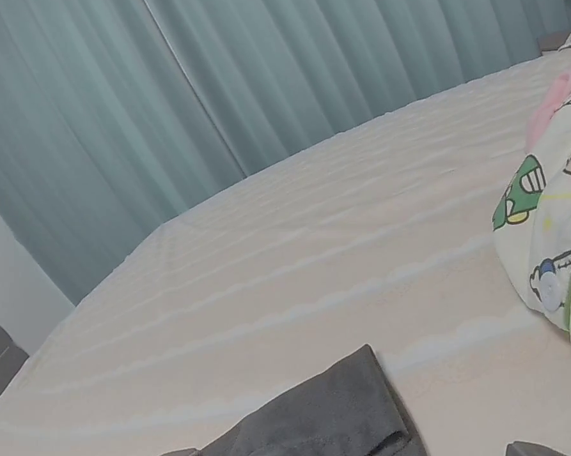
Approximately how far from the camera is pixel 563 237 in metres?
0.101

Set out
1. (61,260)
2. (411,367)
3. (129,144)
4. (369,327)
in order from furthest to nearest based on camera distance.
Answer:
(61,260), (129,144), (369,327), (411,367)

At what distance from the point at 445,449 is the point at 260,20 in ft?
4.780

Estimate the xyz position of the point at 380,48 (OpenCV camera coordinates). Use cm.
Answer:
(33.7, -70.5, 118.7)

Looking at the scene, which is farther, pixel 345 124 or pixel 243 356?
pixel 345 124

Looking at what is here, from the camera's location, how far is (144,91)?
4.795ft

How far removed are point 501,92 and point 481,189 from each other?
1.433 ft

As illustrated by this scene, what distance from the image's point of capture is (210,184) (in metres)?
1.588

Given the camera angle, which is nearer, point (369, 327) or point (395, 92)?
point (369, 327)

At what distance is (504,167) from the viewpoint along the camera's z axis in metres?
0.267

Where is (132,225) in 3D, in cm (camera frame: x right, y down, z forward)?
(-85.3, -3.0, 180.8)

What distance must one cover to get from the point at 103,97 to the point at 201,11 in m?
0.627

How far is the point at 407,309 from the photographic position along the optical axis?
18.4 cm

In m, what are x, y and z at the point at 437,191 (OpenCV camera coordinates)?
(0.145, -0.039, 0.300)

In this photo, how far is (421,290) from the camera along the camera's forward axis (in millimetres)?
192

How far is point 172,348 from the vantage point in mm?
305

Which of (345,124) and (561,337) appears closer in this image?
(561,337)

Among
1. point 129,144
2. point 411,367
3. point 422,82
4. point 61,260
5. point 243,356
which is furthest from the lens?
point 61,260

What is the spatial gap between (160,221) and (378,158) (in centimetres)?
147.5

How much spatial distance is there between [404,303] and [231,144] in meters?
1.381

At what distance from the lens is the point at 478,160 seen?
31.0 cm

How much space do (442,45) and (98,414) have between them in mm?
1456

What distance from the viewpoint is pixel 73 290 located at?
217.0 centimetres
